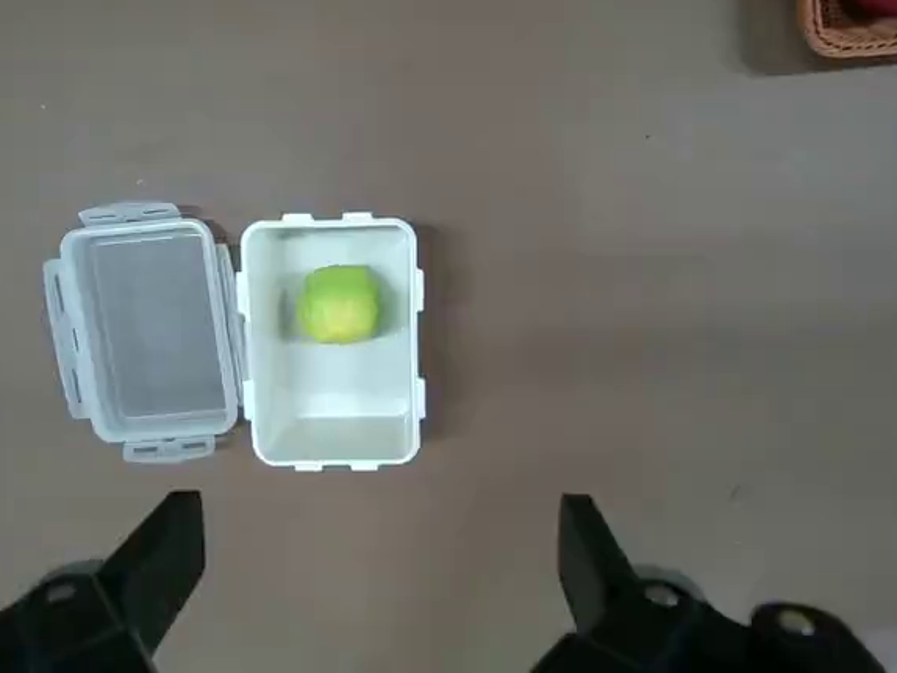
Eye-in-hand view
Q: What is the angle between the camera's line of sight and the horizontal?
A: 78 deg
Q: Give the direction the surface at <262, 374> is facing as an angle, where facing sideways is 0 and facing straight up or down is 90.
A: 8 deg
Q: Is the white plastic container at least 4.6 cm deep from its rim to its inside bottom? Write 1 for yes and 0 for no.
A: 1
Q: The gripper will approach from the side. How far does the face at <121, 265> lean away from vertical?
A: 89 deg
